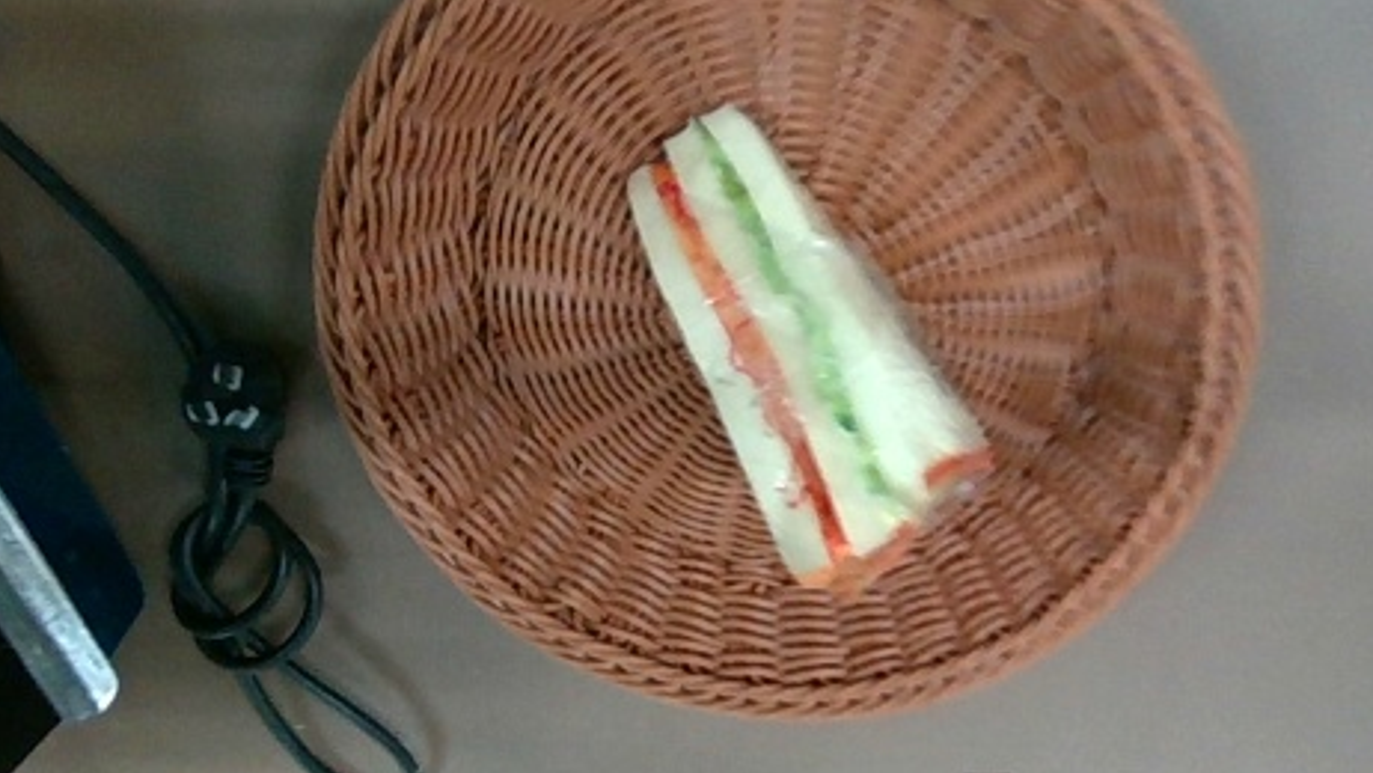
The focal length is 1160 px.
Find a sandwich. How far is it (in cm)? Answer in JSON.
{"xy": [800, 340], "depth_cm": 32.3}
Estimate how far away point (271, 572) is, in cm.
46.2
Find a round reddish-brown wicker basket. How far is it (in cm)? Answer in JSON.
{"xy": [474, 257], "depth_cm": 40.2}
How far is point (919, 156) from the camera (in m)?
0.374
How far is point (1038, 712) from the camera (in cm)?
47.9
